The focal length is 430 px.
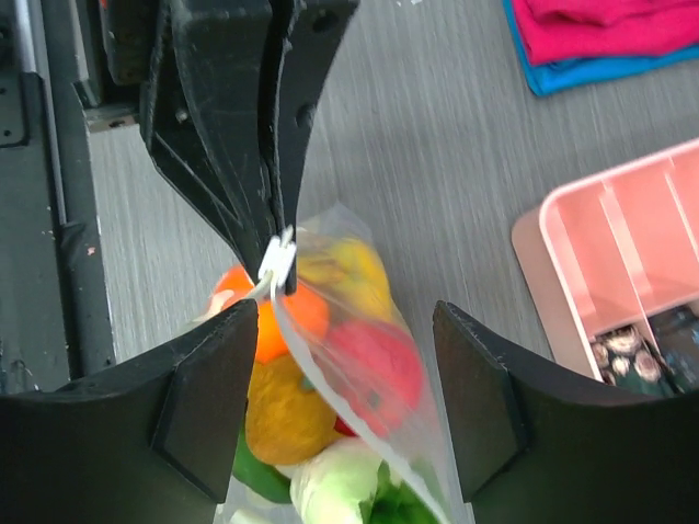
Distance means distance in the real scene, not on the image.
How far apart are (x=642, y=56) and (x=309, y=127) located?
0.415 metres

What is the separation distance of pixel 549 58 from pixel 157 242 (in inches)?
15.53

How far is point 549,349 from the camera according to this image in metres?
0.401

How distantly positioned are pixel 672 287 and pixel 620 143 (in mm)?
149

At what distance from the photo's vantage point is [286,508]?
1.259 feet

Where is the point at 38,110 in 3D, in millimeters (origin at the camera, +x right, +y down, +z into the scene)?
(-293, -143, 401)

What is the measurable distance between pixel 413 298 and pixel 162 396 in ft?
1.107

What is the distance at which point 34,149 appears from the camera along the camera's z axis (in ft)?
1.310

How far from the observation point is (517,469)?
0.075 metres

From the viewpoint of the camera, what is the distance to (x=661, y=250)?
38.0cm

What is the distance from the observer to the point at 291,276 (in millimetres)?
178

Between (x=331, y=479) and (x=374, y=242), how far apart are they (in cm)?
24.5

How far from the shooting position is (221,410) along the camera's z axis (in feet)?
0.364

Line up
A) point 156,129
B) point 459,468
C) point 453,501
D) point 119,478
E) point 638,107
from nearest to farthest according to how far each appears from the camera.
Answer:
point 119,478 → point 459,468 → point 156,129 → point 453,501 → point 638,107

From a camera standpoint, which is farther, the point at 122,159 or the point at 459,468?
the point at 122,159

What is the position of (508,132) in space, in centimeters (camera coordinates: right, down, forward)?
(15.5, -12.6, 41.3)

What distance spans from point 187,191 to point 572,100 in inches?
15.56

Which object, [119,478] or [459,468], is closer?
[119,478]

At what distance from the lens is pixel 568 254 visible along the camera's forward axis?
15.89 inches

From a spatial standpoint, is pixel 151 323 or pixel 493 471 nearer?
pixel 493 471

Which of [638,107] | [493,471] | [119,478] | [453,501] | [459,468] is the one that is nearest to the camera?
[119,478]

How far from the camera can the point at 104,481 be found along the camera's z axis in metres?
0.063

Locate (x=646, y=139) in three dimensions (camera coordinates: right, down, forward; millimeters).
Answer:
(293, -120, 417)
